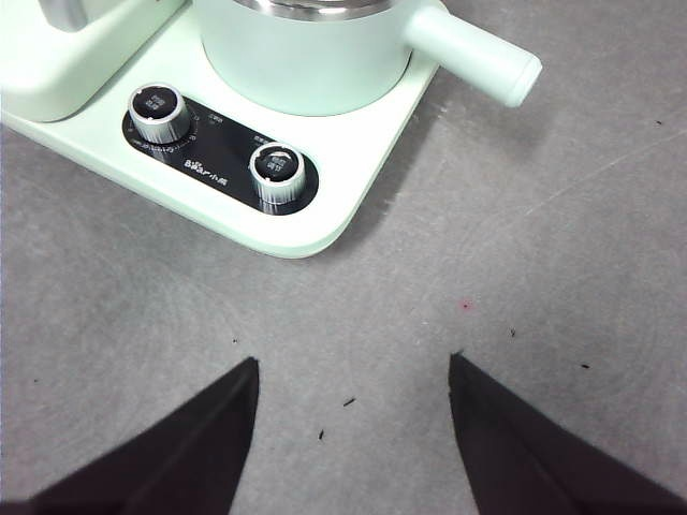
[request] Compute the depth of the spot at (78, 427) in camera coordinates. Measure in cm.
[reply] Looks like 29.3 centimetres.
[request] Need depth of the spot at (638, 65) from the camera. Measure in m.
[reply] That's 0.463 metres.
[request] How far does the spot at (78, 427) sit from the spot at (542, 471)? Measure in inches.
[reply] Approximately 11.9 inches.
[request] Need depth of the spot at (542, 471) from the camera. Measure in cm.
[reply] Around 7.3 centimetres.
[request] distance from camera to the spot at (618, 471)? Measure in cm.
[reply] About 7.2 centimetres.
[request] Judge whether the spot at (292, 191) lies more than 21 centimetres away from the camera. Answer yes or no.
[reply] Yes.
